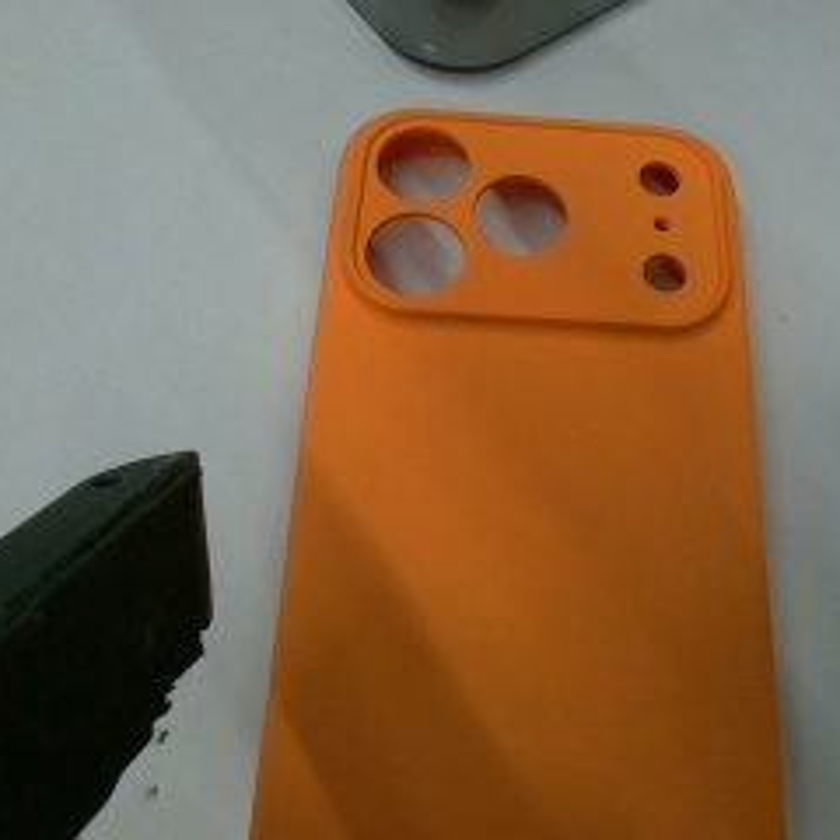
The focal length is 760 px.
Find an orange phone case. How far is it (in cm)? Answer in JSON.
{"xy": [530, 526], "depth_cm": 11.9}
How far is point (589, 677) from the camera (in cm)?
11.2
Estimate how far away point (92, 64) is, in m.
0.158
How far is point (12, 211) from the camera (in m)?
0.145
